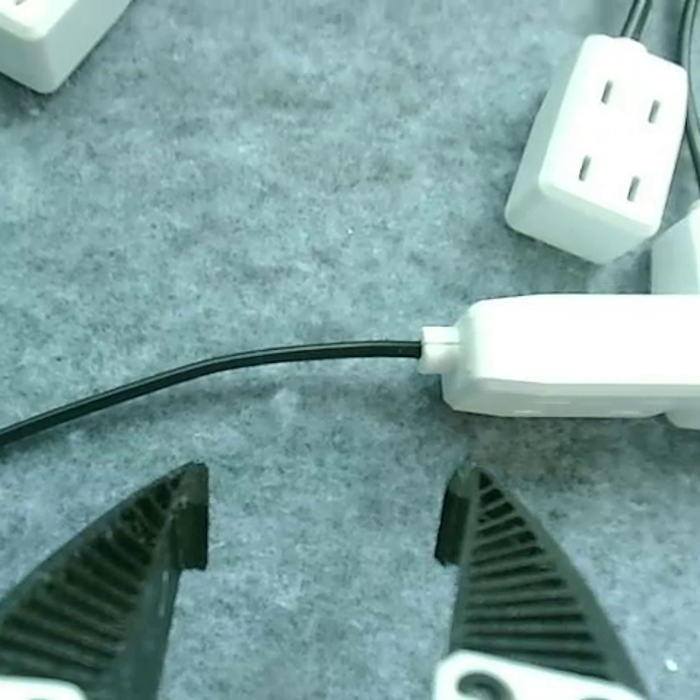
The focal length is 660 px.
Measure the white plug at pixel (x=588, y=196) for me, longest side. [centimeters] A rough figure will do. Tell me briefly.
Looks like 5cm.
Judging by the image, how wide do you think the white plug at pixel (x=588, y=196) is? [centimeters] A rough figure will do. Tell me briefly.
Approximately 3cm.
What's the z-distance of the white plug at pixel (x=588, y=196) from the camera? [centimeters] A rough figure will do. Tell me briefly.
Maybe 15cm.
